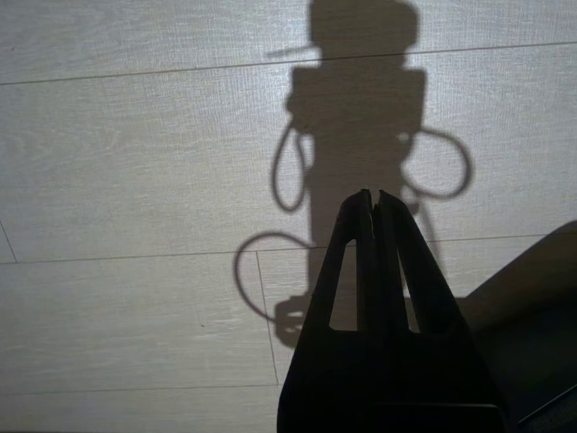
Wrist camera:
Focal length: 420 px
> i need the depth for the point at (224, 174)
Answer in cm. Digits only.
45.6
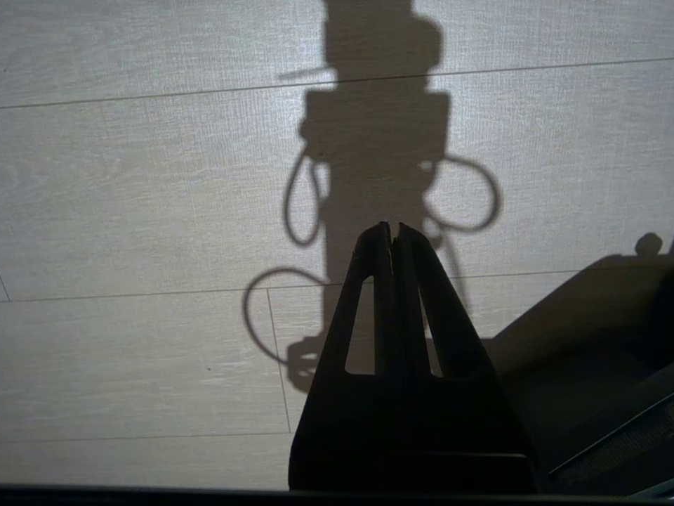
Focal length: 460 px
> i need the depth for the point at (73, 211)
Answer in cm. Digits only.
46.2
